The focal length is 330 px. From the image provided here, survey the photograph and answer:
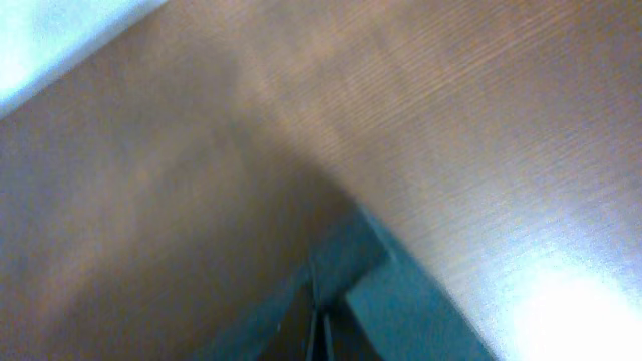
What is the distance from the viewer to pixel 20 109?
228mm

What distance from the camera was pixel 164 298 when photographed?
21.6cm

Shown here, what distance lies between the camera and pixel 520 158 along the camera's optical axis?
179 millimetres

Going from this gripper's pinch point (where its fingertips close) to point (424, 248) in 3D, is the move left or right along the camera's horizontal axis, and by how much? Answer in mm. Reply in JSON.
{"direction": "right", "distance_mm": 62}

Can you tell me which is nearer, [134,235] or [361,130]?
[361,130]

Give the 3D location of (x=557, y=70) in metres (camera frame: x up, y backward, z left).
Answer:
(0.059, -0.175, -0.130)

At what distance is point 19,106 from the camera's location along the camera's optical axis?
0.749ft

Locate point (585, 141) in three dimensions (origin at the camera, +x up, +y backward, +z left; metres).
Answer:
(0.020, -0.173, -0.144)

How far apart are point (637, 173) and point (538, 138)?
5.2 centimetres

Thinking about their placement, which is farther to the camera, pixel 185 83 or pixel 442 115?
pixel 185 83

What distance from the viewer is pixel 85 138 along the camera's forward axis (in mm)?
221

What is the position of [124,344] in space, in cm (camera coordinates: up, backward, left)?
(-11.4, -22.2, 13.3)

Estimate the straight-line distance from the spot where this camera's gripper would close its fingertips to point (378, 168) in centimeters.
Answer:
11.1

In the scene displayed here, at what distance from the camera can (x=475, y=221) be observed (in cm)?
18.3

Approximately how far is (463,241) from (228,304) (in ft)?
0.491

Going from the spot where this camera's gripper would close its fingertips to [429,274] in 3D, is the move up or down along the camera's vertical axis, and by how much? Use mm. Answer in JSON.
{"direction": "down", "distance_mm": 20}

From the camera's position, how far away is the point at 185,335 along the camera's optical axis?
21.4 centimetres

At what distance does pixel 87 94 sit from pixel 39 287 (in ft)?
0.466

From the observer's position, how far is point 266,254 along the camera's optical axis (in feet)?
0.667

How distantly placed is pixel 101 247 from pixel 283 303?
0.132 m

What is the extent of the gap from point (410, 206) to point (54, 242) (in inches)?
9.64

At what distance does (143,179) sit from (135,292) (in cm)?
7.7

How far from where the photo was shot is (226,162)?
206 millimetres

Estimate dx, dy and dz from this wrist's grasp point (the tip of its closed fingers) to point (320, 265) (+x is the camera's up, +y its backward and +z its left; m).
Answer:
(-0.017, -0.103, -0.002)

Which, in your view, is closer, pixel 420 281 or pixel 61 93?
pixel 420 281
